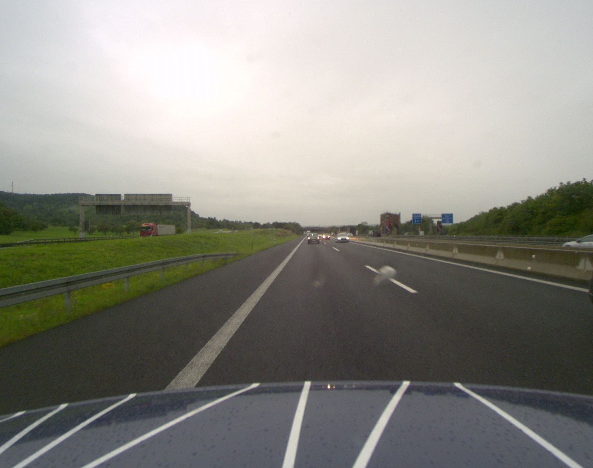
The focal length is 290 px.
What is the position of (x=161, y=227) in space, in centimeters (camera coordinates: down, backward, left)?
(-147, -6962, 3153)

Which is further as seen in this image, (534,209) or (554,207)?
(534,209)

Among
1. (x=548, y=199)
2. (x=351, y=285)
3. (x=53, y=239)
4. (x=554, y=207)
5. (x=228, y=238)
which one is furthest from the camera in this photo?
(x=548, y=199)

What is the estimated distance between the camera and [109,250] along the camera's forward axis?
16.8 meters

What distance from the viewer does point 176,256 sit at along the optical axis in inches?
795

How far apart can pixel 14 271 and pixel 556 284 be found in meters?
14.9

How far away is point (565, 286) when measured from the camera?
15.5ft

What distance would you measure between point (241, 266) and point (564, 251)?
13.2 meters

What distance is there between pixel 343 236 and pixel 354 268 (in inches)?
1358

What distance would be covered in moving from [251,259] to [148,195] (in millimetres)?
47246

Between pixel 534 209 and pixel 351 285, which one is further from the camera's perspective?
pixel 534 209

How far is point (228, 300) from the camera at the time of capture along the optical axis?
7614 mm

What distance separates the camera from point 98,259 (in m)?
14.1

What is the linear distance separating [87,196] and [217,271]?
2238 inches

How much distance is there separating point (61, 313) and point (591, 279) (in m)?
9.79

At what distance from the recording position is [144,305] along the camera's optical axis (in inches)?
293

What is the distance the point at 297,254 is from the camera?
22.7 m

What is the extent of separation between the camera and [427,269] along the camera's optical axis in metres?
12.0

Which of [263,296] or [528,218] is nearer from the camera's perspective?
[263,296]

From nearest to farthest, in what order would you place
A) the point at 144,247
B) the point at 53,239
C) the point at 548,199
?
the point at 144,247, the point at 53,239, the point at 548,199

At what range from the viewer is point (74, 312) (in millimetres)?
6590

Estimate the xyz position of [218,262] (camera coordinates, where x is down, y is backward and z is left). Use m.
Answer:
(1.66, -17.23, 4.51)

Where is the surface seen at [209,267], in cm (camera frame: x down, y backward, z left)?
(172, -1498, 441)
